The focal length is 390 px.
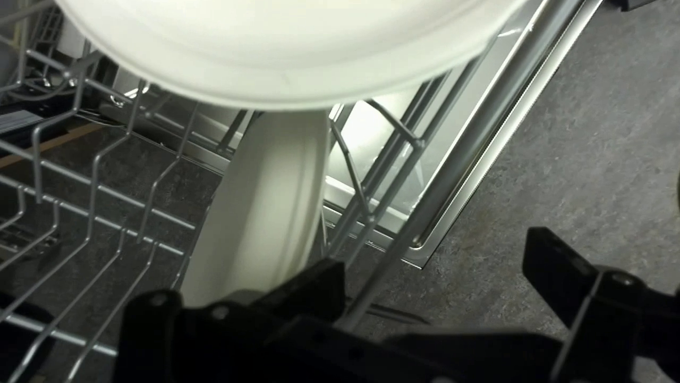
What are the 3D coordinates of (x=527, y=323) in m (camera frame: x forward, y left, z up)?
(1.050, -0.502, -0.353)

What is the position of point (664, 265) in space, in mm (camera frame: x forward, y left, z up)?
(1011, -836, -190)

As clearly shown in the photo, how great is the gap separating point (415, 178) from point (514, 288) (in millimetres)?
540

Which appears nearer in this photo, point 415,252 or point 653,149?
point 415,252

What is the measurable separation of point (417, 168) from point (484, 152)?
0.110 m

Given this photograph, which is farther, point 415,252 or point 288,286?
point 415,252

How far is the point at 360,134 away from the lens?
646mm

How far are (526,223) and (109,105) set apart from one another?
0.911m

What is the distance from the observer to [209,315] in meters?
0.098

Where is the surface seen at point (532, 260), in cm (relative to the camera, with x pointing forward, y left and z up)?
(15.5, -7.6, -2.7)

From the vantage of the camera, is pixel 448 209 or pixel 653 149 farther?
pixel 653 149

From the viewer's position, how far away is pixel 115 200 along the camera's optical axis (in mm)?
861

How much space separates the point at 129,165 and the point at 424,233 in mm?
631

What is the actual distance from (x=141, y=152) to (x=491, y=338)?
879 millimetres

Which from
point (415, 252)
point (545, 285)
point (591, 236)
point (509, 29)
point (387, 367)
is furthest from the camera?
point (591, 236)

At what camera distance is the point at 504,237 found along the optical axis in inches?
38.00

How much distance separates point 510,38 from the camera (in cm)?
60.8

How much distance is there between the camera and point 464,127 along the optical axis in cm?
64.8

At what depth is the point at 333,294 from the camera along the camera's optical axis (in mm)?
132

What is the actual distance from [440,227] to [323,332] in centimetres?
61.6

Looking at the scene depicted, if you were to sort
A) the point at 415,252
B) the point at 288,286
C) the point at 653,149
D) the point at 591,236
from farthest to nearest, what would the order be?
the point at 591,236 > the point at 653,149 > the point at 415,252 > the point at 288,286

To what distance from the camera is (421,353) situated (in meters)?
0.078

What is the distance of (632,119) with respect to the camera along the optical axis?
0.879m
